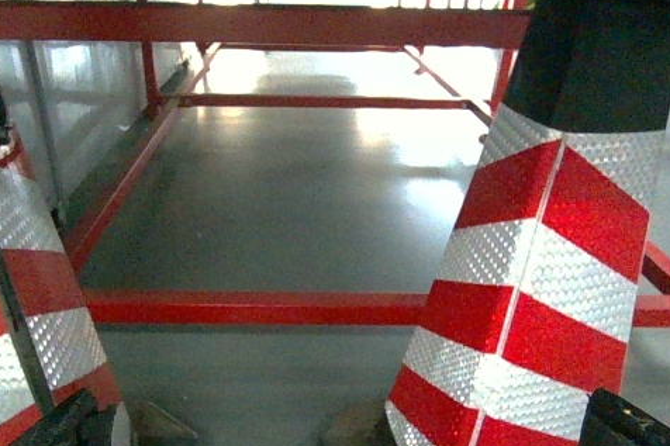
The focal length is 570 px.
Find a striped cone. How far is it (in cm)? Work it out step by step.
Pixel: (522, 332)
Edge pixels: (463, 204), (642, 254)
Span in the image = √((642 − 463)² + (254 − 204)²) = 186 px
Actual span ≈ 16.2 cm
Distance from the camera = focal length × actual span ÷ span in the image = 570 × 16.2 ÷ 186 = 49.6 cm
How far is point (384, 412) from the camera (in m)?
0.813
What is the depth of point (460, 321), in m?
0.565
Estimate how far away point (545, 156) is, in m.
0.453
